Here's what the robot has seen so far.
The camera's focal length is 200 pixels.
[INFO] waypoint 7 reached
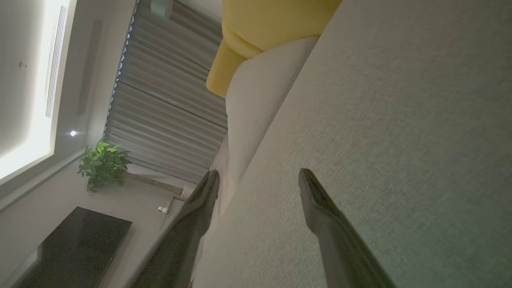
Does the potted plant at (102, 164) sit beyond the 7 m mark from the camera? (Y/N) N
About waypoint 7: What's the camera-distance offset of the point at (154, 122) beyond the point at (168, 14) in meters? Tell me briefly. 1.04 m, approximately.
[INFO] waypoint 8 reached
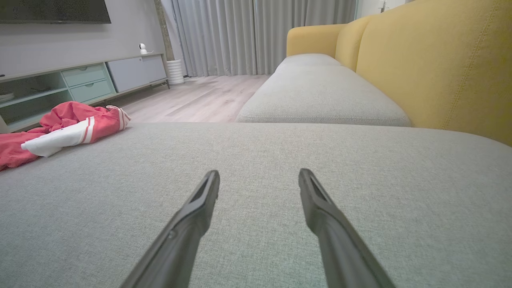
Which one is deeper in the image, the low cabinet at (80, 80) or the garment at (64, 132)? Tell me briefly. Probably the low cabinet.
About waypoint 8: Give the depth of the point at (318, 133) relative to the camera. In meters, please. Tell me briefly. About 0.38 m from the camera.
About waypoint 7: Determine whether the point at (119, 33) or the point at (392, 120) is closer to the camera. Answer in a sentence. It looks like the point at (392, 120) is nearer.
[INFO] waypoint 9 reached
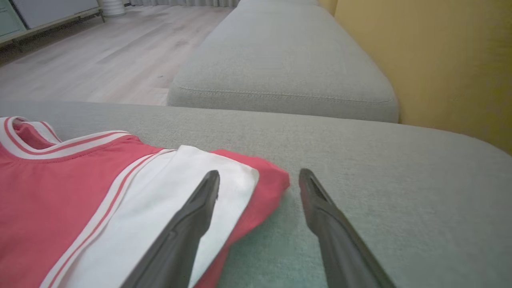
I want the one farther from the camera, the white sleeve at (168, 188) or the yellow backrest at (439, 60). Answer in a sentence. The yellow backrest sits farther back.
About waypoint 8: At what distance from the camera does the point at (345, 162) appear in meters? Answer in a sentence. It's about 0.28 m away.
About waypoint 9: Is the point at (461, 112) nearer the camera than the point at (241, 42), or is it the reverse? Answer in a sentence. It's the point at (461, 112).
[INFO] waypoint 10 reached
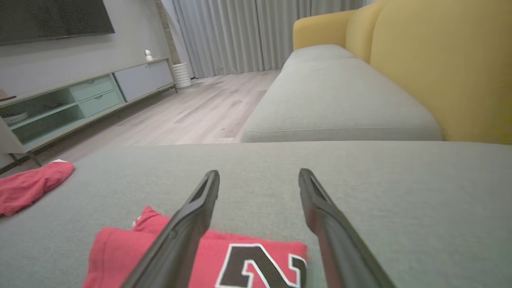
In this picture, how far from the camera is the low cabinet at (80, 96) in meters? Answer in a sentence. The camera is 1.71 m from the low cabinet at (80, 96).
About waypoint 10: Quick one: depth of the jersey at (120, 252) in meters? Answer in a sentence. The depth is 0.19 m.
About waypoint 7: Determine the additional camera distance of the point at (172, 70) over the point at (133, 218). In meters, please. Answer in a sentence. Depth difference is 0.54 m.
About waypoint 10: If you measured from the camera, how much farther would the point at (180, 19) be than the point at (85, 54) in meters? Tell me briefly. Estimated 1.43 m.
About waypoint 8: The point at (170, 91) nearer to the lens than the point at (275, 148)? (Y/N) N
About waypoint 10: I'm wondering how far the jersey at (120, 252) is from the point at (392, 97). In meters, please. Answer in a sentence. The distance is about 0.74 m.
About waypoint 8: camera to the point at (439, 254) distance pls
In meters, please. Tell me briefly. Roughly 0.17 m.
